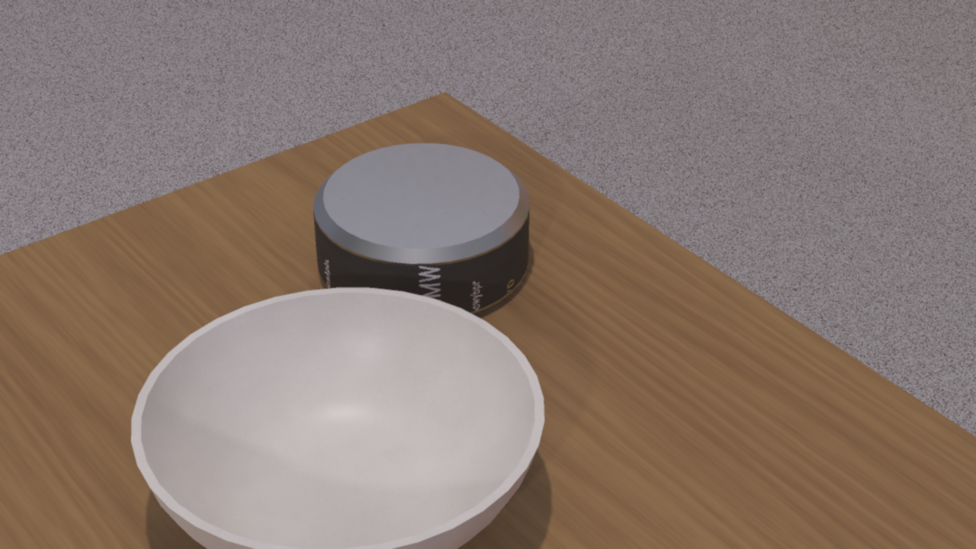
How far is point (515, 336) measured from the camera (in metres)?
0.603

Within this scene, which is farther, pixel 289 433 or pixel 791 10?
pixel 791 10

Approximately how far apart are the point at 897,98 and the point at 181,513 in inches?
66.76

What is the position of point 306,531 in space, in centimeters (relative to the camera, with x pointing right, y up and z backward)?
(-5.9, -8.3, -51.2)

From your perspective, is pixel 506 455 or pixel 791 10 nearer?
pixel 506 455

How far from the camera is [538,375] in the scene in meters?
0.584

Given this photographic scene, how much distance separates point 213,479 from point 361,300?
3.22 inches

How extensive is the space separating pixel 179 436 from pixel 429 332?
3.68 inches

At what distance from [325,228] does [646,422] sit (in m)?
0.144

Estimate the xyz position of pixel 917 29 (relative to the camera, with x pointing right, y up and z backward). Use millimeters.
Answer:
(592, 337, -2178)

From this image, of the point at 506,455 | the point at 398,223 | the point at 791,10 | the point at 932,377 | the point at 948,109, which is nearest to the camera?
the point at 506,455

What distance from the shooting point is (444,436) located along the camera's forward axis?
0.543 meters

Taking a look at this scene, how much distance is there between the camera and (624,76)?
2.063 metres

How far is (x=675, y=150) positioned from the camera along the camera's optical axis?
1.911m

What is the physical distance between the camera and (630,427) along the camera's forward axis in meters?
0.561

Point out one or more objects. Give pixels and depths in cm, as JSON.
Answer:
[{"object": "bowl", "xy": [338, 424], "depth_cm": 55.4}]

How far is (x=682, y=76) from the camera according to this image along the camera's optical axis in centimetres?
206.4

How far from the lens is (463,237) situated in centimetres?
59.6
